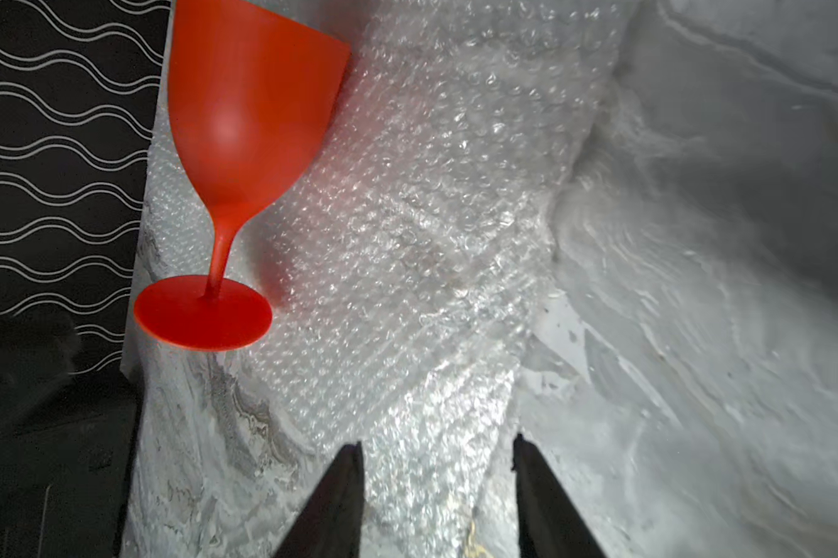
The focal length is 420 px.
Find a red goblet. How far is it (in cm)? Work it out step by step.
Position in the image: (247, 108)
Endpoints: (220, 351), (265, 9)
Apparent size = √((265 - 220)² + (351 - 9)²) = 345 px
True size ≈ 16.0 cm
Distance = focal length · true size / apparent size = 420 · 16.0 / 345 = 19.5 cm
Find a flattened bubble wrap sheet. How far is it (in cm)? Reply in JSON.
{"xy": [443, 187], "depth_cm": 19.5}
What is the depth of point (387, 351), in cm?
21.2
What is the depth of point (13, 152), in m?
0.405
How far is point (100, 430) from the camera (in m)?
0.393
